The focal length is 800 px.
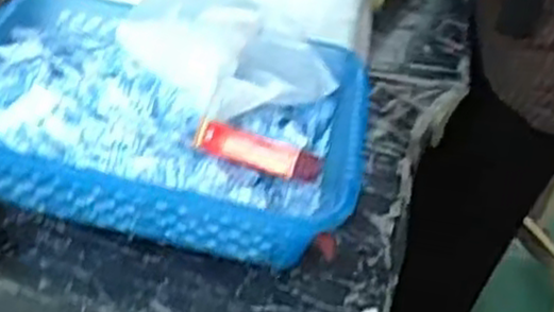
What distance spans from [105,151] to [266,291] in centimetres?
16.1

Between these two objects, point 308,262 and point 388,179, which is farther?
point 388,179

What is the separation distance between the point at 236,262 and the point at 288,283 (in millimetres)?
43

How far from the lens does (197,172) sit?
62.0 centimetres

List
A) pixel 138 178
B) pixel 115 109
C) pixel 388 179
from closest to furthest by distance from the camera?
pixel 138 178
pixel 115 109
pixel 388 179

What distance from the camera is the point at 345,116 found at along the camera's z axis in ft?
2.391

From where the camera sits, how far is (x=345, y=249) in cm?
66.0

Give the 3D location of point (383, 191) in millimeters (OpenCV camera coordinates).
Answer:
(91, 31, 721)

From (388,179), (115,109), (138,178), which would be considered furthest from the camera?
(388,179)

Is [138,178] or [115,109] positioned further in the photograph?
[115,109]

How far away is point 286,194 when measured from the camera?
629 millimetres

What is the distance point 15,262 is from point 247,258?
6.90 inches

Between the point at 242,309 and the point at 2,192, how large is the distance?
0.679 feet

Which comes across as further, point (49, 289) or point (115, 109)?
point (115, 109)

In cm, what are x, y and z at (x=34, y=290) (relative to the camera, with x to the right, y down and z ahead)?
(-17.8, 10.0, 57.7)

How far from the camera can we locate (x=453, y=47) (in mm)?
902

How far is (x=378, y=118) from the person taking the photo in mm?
798

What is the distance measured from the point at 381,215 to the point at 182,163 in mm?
179

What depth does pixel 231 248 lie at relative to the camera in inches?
23.85

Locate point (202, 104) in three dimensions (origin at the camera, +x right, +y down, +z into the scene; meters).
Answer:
(-0.062, -0.043, 0.666)

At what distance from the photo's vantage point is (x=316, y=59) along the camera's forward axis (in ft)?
2.385

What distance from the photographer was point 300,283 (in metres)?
0.624

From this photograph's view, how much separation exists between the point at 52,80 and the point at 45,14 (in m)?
0.122
